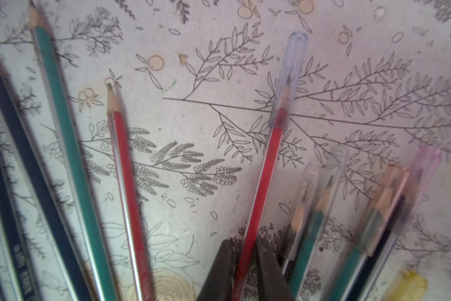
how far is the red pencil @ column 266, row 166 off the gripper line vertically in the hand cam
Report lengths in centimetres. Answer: up: 3.8
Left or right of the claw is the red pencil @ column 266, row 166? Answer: right
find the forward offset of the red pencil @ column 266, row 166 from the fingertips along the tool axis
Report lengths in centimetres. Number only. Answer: 2.1
